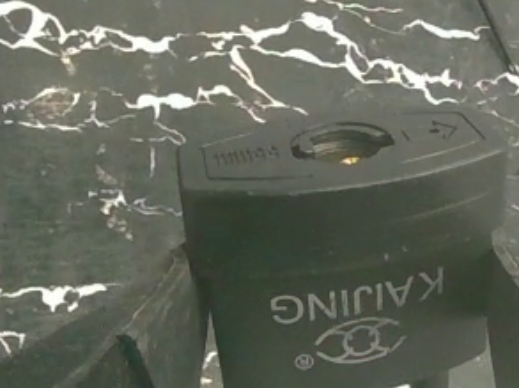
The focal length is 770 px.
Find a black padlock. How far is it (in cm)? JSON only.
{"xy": [342, 206], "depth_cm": 12.1}
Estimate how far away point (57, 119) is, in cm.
35.7
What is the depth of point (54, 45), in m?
0.37
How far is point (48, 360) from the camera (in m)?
0.09
